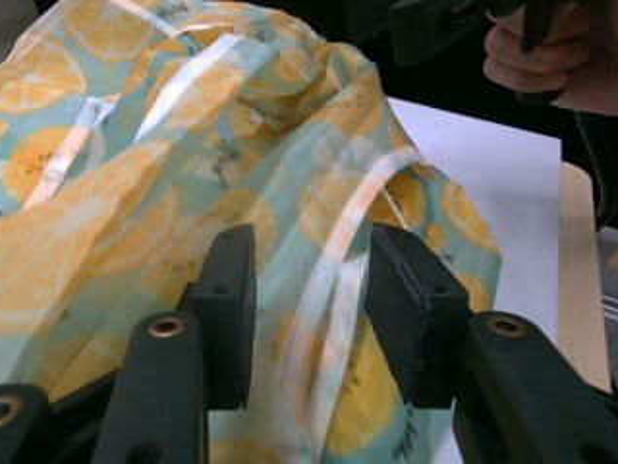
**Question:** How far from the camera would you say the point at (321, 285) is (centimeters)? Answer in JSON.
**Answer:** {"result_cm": 13.2}

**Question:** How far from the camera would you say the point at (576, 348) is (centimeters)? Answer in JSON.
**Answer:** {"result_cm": 25.4}

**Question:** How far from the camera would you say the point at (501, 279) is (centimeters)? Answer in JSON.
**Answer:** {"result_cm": 27.3}

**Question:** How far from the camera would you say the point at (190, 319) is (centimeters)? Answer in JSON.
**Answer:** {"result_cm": 6.9}

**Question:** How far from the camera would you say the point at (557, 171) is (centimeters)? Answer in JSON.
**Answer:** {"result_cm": 38.2}

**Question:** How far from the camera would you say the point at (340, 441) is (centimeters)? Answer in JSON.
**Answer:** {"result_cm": 12.5}

